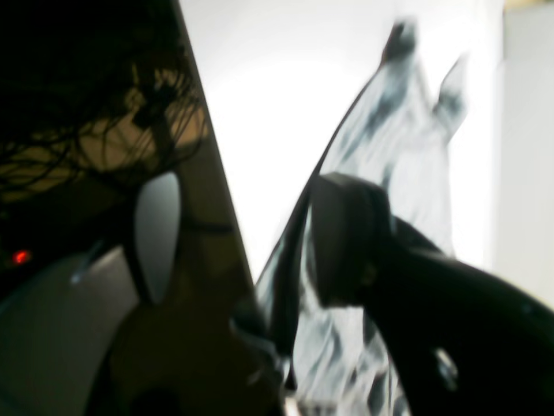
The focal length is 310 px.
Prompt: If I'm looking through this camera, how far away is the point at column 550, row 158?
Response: 742 mm

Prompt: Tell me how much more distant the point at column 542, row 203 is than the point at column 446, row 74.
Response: 268 mm

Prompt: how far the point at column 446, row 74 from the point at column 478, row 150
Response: 229 mm

